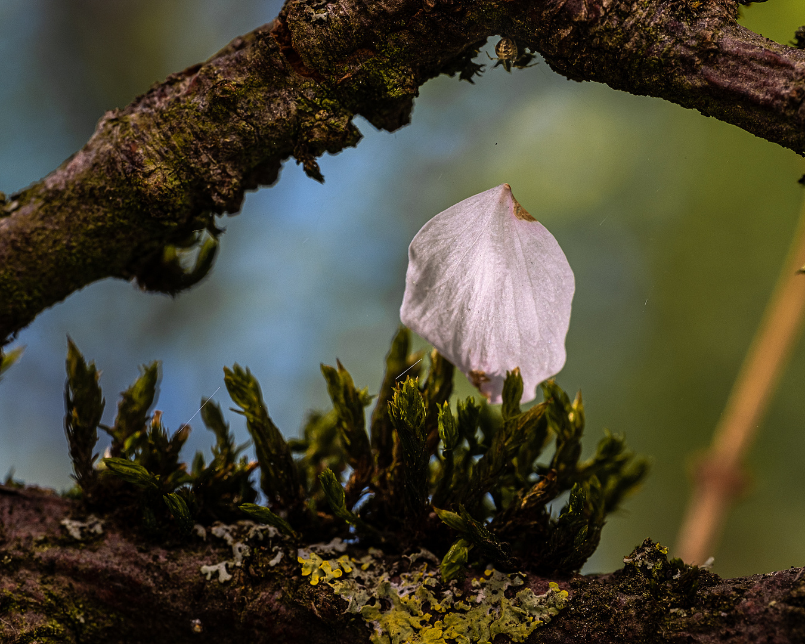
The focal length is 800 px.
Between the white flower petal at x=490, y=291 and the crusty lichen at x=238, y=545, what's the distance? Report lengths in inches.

1.1 inches

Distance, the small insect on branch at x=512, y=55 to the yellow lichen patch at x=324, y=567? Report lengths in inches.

1.6 inches

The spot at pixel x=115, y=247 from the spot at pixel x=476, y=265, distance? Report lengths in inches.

1.2 inches

